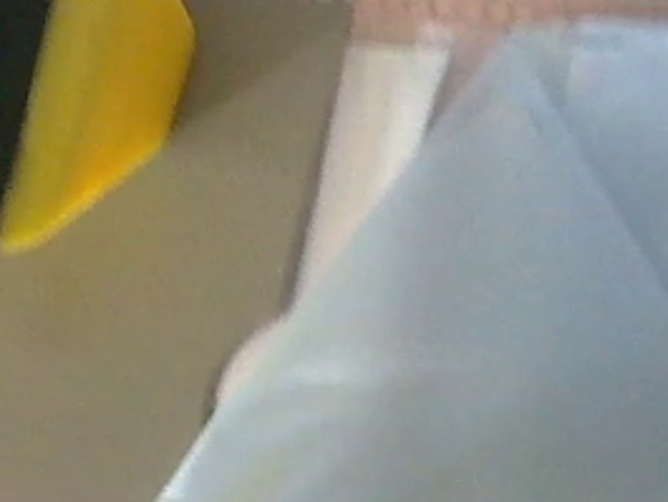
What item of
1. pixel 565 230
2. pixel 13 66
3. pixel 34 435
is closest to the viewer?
pixel 13 66

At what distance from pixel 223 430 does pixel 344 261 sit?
0.025 metres

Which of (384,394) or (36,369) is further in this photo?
(36,369)

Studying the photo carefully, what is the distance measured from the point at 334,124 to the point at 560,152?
0.027m

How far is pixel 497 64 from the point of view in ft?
0.378

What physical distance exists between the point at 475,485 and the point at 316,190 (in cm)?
3.9

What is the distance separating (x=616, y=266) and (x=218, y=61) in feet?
0.179

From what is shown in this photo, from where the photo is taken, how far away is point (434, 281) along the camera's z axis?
0.112 meters

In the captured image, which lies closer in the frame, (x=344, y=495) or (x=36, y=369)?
(x=344, y=495)

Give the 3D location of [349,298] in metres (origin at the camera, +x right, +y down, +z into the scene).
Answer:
(0.001, 0.006, 0.115)

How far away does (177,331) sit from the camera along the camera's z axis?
0.127 metres

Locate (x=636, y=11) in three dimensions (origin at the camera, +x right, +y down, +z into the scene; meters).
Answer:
(0.031, -0.025, 0.112)

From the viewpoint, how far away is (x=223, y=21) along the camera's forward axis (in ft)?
0.418

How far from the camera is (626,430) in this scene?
10.6cm

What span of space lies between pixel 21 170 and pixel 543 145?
56 mm

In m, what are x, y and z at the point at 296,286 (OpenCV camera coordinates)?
(-0.005, 0.004, 0.122)

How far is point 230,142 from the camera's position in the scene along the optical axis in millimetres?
126

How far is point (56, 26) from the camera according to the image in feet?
0.293

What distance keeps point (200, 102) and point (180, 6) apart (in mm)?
16

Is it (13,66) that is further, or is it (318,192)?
(318,192)

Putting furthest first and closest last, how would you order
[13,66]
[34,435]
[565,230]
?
[34,435] > [565,230] > [13,66]

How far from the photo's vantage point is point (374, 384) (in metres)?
0.112

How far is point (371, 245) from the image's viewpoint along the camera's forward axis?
116 millimetres
